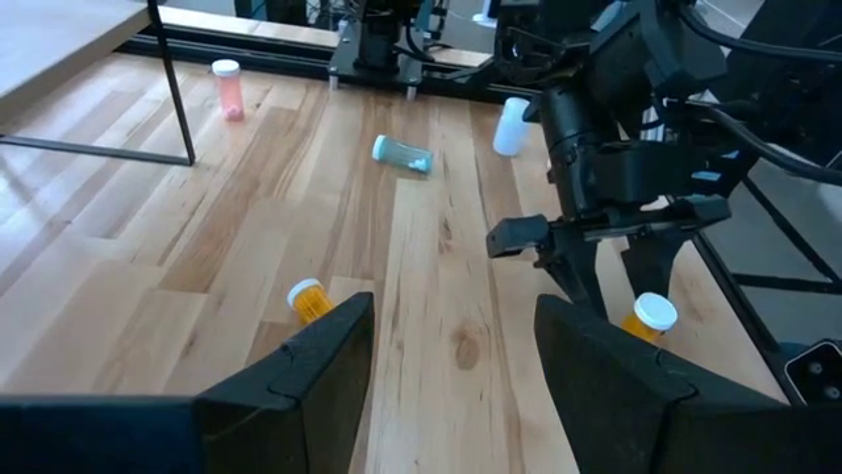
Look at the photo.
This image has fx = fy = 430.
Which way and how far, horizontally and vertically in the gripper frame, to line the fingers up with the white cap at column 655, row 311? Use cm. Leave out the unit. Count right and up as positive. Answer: 14, -9
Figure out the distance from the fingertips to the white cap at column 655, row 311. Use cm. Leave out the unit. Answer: 23
